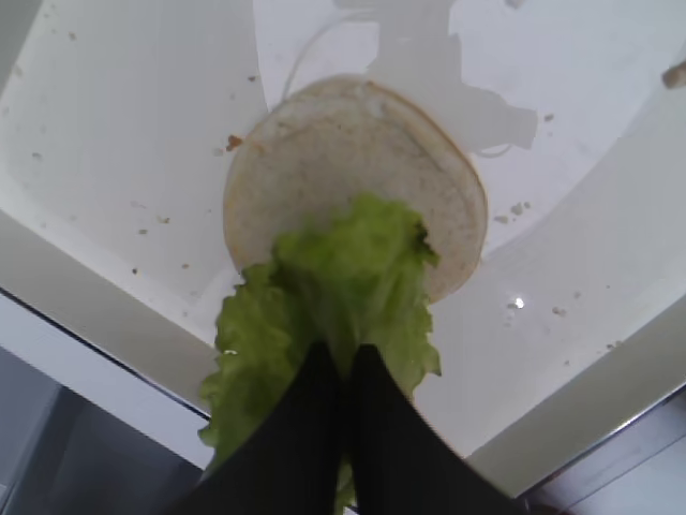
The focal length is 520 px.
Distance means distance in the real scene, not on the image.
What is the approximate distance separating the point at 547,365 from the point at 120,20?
198mm

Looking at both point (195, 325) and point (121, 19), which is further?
point (195, 325)

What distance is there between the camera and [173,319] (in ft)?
0.719

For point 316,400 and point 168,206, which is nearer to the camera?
point 316,400

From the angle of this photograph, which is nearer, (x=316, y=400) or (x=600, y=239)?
(x=316, y=400)

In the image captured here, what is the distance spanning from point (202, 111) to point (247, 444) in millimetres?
131

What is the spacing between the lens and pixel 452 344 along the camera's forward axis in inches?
8.26

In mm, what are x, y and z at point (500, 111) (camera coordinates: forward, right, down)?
(169, 50, -42)

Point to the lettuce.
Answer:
(327,311)

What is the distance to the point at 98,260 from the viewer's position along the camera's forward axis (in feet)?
0.691

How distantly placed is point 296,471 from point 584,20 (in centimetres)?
15.0

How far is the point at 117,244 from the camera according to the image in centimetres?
20.6

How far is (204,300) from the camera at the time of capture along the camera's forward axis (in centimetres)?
21.3

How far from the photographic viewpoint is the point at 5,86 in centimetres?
18.3

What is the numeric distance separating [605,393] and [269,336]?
0.471 ft

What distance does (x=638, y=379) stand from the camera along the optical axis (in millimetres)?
192

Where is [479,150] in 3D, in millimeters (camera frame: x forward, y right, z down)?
(176, 45, -30)

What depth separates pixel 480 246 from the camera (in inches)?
7.00
